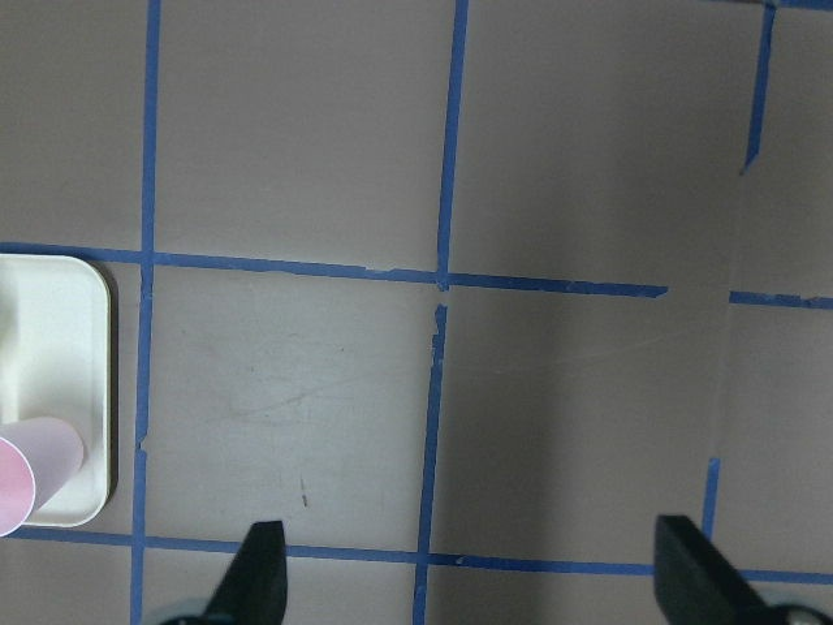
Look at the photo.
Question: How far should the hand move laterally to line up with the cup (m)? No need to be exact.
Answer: Left: 0.29 meters.

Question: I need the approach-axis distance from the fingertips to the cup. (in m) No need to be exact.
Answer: 0.27 meters.

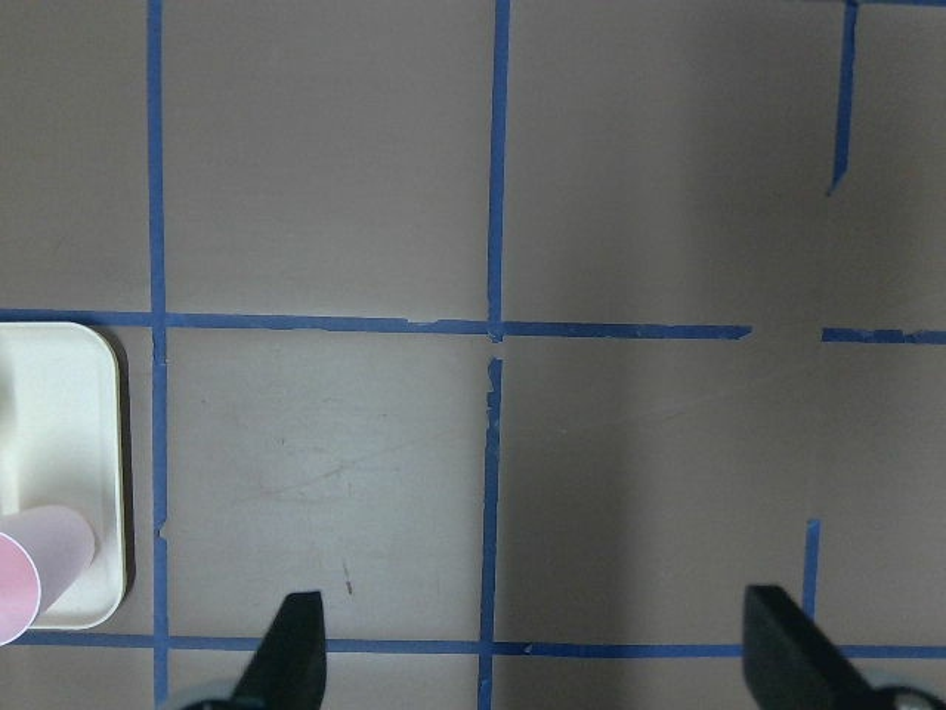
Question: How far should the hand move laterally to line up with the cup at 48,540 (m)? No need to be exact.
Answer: Left: 0.29 meters.

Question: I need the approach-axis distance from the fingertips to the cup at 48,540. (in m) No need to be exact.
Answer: 0.27 meters.

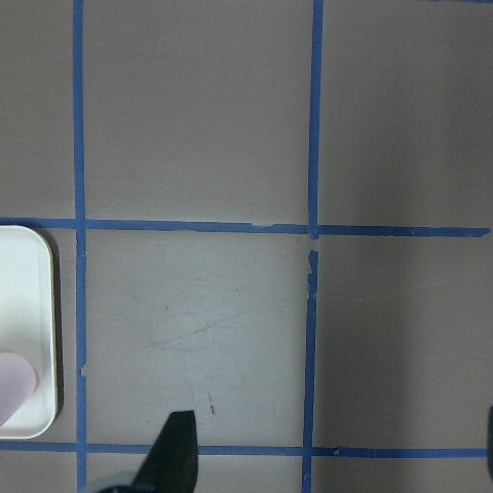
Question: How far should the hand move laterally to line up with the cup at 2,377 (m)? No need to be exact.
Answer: Left: 0.29 meters.

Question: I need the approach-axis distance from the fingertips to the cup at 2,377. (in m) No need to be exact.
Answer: 0.27 meters.

